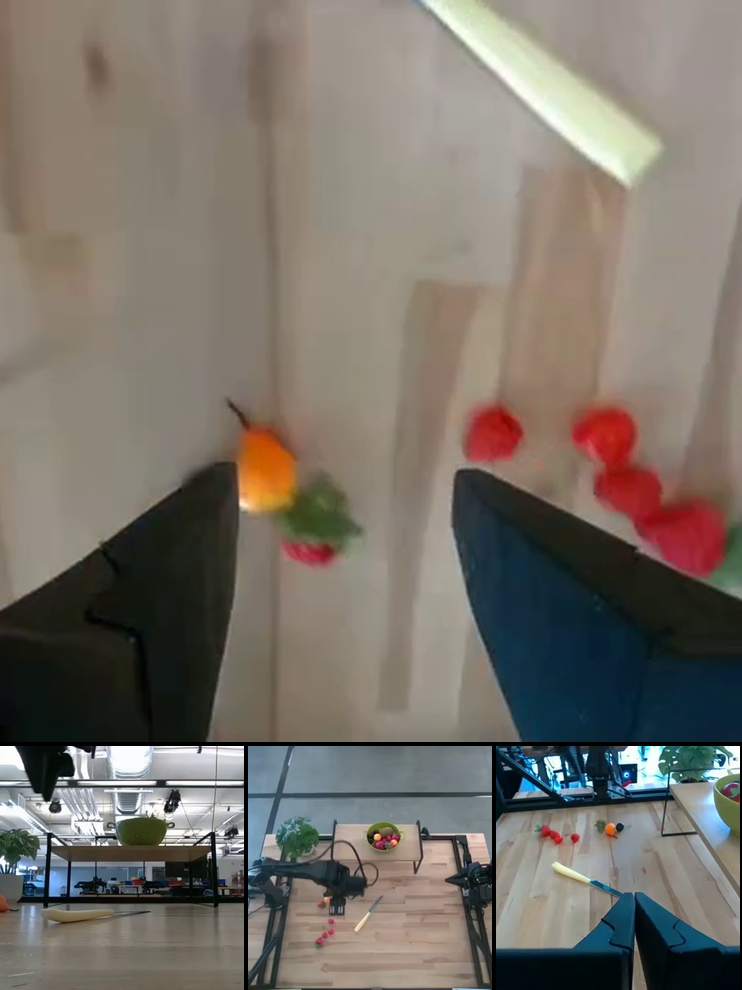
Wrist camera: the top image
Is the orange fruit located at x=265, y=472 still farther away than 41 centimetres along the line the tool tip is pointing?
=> Nope
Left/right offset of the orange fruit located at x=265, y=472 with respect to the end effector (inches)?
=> 0.8 inches left, approximately.
